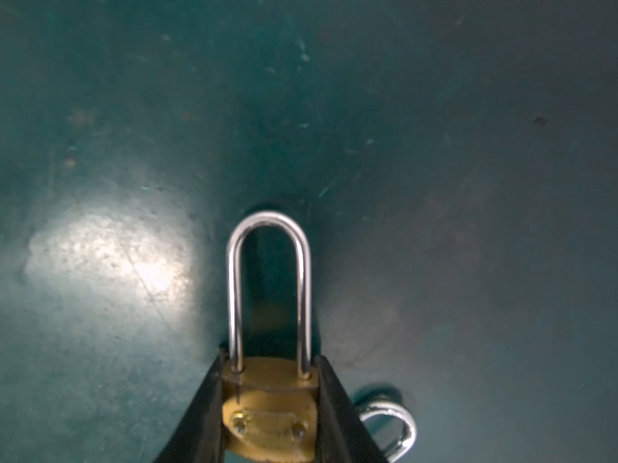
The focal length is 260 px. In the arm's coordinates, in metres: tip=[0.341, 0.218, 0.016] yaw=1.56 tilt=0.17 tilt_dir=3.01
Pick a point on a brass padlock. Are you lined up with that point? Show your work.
Brass padlock: at (267, 417)
Where the gripper would land: (268, 372)
Gap right in the image ≈ 0.000 m
Gap up in the image ≈ 0.002 m
Image right, in the arm's axes = (cos(yaw), sin(yaw)) = (cos(1.56), sin(1.56)) = (0.011, 1.000)
Image up, in the arm's axes = (-sin(yaw), cos(yaw)) = (-1.000, 0.011)
Move = gap right × image right + gap up × image up = 0.000 × (0.011, 1.000) + 0.002 × (-1.000, 0.011) = (-0.002, 0.000) m
Goal = tip + move = (0.341, 0.218) + (-0.002, 0.000) = (0.339, 0.218) m
Length of the move = √((-0.002)² + 0.000²) = 0.002 m
Lined up (within 0.02 m)? 0.002 < 0.02, so yes
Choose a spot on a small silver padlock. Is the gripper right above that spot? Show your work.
Small silver padlock: at (391, 425)
Where the gripper would land: (268, 372)
Gap right in the image ≈ 0.052 m
Gap up in the image ≈ -0.033 m
Image right, in the arm's axes = (cos(yaw), sin(yaw)) = (cos(1.56), sin(1.56)) = (0.011, 1.000)
Image up, in the arm's axes = (-sin(yaw), cos(yaw)) = (-1.000, 0.011)
Move = gap right × image right + gap up × image up = 0.052 × (0.011, 1.000) + (-0.033) × (-1.000, 0.011) = (0.034, 0.052) m
Goal = tip + move = (0.341, 0.218) + (0.034, 0.052) = (0.375, 0.270) m
Length of the move = √(0.034² + 0.052²) = 0.062 m
Lined up (within 0.02 m)? 0.062 ≥ 0.02, so no
